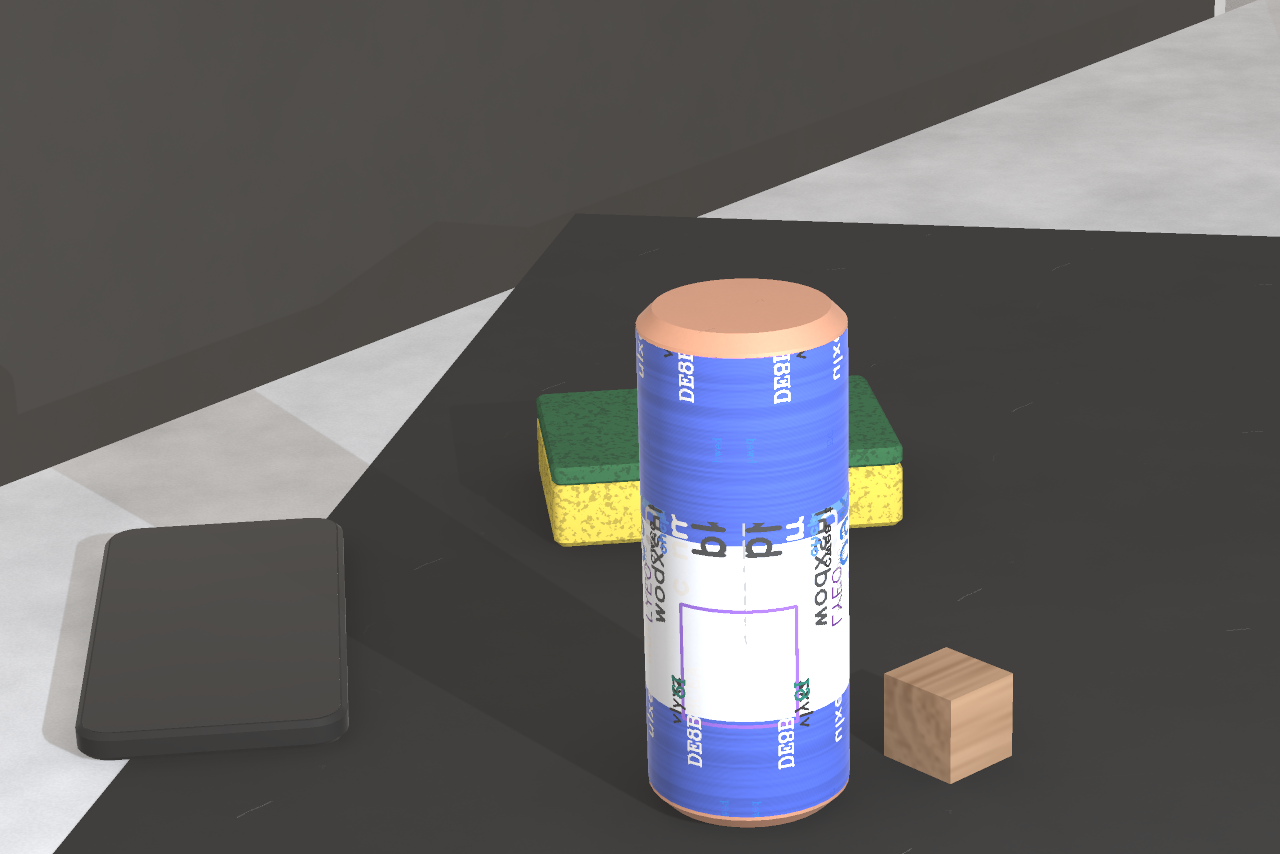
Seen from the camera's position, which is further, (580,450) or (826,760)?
(580,450)

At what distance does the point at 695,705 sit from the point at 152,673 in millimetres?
178

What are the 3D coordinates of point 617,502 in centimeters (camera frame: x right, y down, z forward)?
(-0.7, 2.4, 97.3)

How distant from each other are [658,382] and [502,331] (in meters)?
0.43

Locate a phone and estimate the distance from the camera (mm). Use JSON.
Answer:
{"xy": [217, 641], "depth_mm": 895}

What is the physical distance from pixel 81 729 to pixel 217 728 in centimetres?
3.7

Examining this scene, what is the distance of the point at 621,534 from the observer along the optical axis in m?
0.98

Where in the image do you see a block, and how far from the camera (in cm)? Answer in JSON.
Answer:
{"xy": [948, 715], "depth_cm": 80.9}

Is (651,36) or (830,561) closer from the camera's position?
(830,561)

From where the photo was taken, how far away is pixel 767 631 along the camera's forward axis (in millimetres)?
772

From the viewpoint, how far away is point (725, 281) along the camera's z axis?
0.79 metres

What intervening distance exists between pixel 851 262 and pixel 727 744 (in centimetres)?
50.2

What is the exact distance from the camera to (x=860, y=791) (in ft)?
2.67

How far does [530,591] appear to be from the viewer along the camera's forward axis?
94.5 centimetres

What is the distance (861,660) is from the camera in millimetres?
891

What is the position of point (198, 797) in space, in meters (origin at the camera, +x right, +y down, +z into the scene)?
(-0.117, 0.098, 0.820)

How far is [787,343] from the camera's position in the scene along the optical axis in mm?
750

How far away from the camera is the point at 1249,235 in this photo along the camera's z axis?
4.199 feet

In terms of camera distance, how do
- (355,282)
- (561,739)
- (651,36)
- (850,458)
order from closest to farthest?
(561,739) < (850,458) < (355,282) < (651,36)
